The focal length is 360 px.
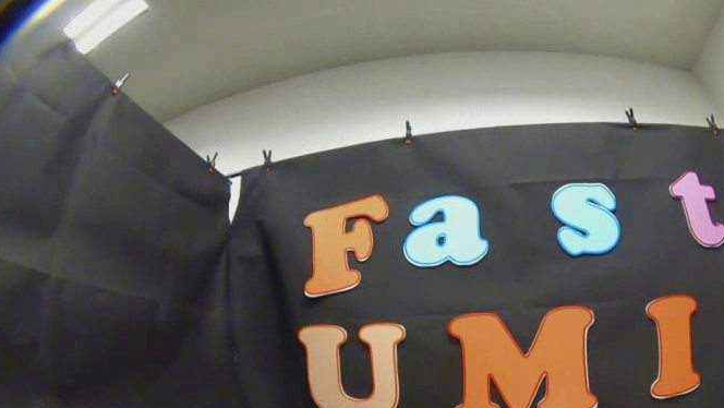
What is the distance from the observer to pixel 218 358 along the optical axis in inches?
34.60

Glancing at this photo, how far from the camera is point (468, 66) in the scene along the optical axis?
2.162m

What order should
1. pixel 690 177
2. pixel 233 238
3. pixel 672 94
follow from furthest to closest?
pixel 672 94
pixel 233 238
pixel 690 177

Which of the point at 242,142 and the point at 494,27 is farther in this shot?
the point at 242,142

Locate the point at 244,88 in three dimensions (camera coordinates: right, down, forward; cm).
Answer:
(-102.3, -113.3, 272.1)

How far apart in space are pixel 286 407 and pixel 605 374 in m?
0.892

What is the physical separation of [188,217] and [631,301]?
1.297 m

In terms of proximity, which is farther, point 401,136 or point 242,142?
point 242,142

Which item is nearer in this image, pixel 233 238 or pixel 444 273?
pixel 444 273

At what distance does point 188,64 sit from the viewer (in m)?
2.310

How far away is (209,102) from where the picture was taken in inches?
111.60

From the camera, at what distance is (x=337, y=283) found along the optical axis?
3.092 ft

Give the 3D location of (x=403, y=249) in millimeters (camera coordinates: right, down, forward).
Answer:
(113, 139, 935)

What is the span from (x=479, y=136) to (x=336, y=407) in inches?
41.02

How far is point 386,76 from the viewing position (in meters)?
2.278

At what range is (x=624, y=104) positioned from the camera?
5.773 ft

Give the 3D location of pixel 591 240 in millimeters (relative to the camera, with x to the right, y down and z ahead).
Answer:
(585, 84, 753)

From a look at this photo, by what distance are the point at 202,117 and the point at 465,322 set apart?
109.45 inches

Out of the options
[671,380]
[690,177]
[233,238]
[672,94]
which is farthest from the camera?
[672,94]

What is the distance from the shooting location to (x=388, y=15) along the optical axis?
1986 millimetres

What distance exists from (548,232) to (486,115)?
4.482 feet

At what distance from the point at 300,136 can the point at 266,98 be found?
2.034ft

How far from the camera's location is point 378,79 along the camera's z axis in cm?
228.4
